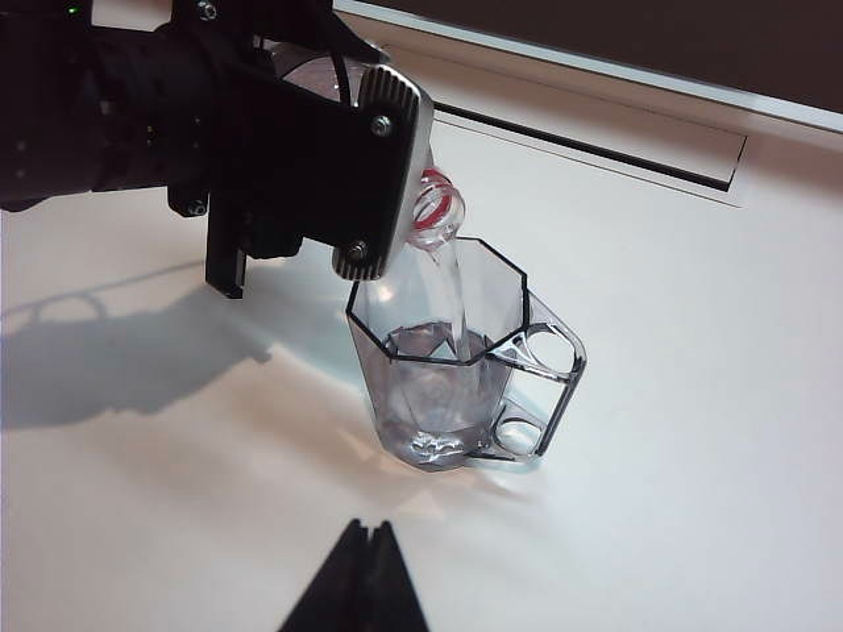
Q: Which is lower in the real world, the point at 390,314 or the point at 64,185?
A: point at 390,314
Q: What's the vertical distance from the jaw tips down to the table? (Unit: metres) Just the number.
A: 0.190
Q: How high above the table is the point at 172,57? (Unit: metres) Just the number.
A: 0.189
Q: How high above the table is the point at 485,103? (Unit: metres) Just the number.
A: 0.000
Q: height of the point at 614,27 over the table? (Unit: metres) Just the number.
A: 0.048
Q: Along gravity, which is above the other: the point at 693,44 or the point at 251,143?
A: point at 251,143
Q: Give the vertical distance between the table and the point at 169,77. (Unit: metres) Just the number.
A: 0.186
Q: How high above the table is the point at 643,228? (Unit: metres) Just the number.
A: 0.000
